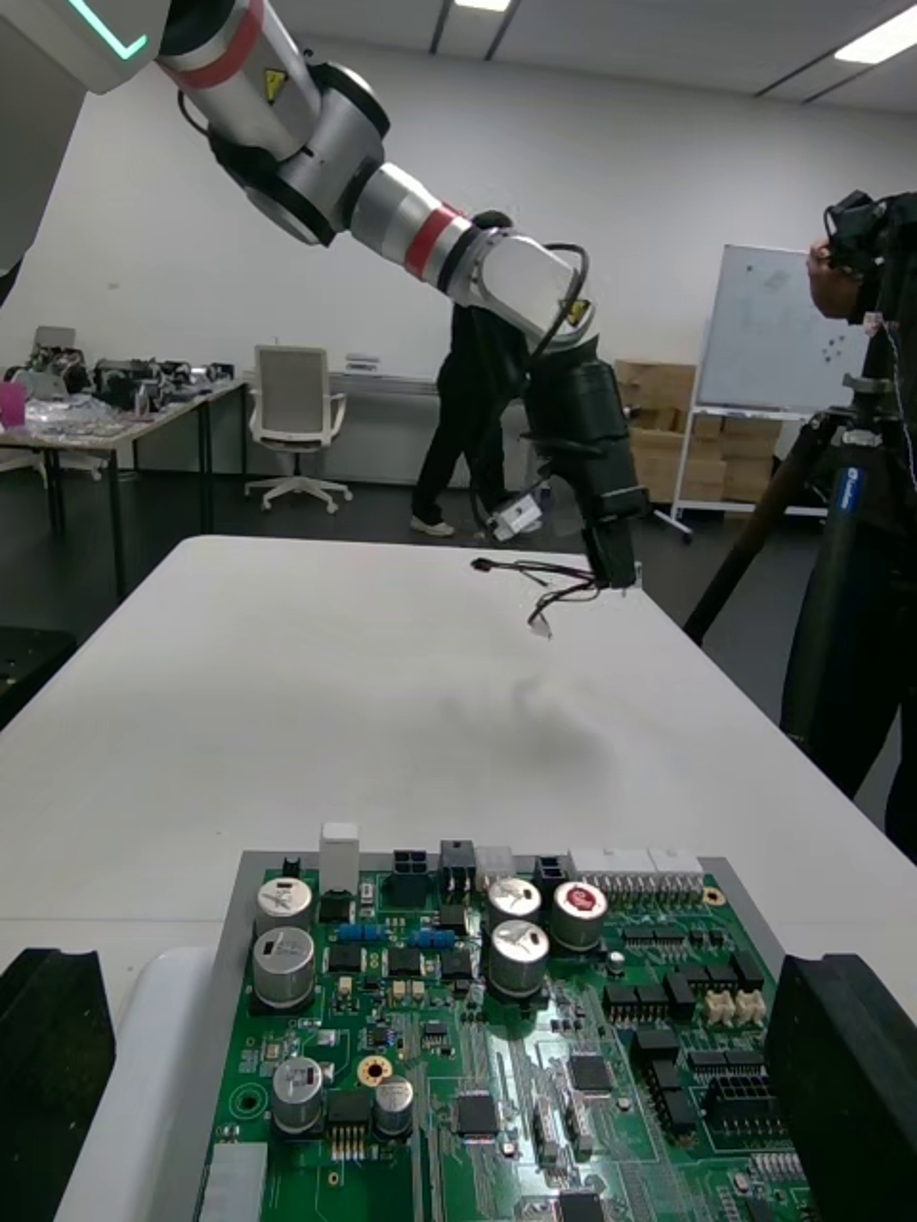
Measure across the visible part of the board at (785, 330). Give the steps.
True size ≈ 86.8 cm
Edge pixels: (778, 408), (793, 252)
Apparent size = √((793 - 778)² + (408 - 252)²) = 157 px
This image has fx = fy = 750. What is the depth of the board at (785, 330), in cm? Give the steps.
Distance = focal length × true size / apparent size = 750 × 86.8 / 157 = 414.6 cm
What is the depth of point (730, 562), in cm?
126.2
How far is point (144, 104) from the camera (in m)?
4.378
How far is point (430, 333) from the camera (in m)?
4.859
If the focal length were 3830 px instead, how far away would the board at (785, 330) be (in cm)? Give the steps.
Distance = focal length × true size / apparent size = 3830 × 86.8 / 157 = 2117.5 cm
